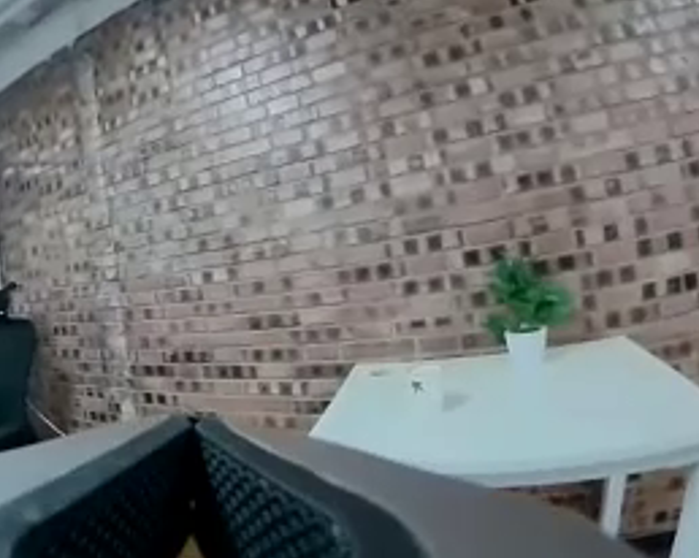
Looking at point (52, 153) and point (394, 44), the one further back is point (52, 153).
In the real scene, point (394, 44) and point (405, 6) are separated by 0.13 m, point to point.
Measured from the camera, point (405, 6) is 1.18 m away.
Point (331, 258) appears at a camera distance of 1.32 m.
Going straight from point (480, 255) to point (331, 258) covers 0.44 m.
